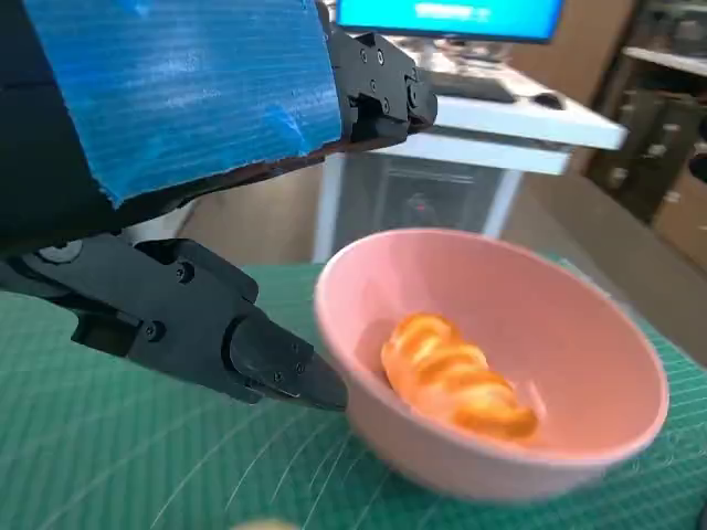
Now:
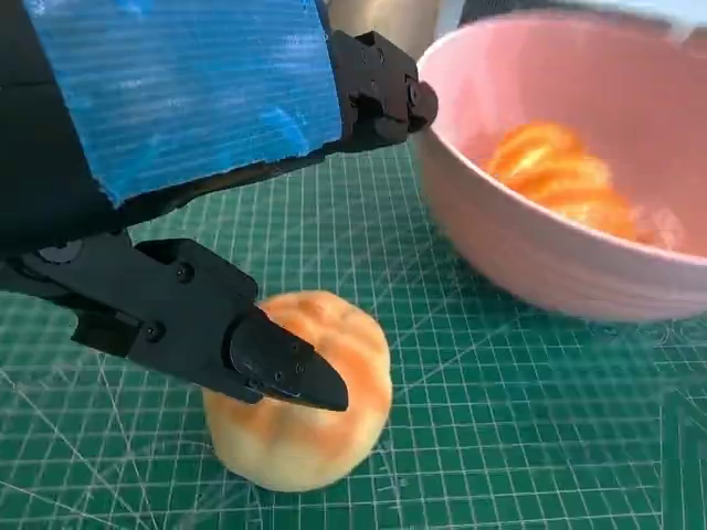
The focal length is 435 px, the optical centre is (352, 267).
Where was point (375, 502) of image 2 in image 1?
out of view
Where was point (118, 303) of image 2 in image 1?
on the gripper
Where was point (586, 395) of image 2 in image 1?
out of view
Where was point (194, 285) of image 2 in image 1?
on the gripper
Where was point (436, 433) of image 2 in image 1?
out of view
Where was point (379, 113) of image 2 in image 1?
on the gripper
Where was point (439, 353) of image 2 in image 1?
out of view
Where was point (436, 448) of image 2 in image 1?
out of view
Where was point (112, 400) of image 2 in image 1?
out of view
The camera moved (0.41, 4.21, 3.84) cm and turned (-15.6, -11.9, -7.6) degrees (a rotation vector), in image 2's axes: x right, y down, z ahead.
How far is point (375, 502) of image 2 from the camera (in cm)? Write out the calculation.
In image 1: out of view, so can't triangulate
Estimated depth: about 16.6 cm
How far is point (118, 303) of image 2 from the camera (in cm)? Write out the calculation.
In image 1: it moves with the camera, so can't triangulate
Estimated depth: about 7.2 cm
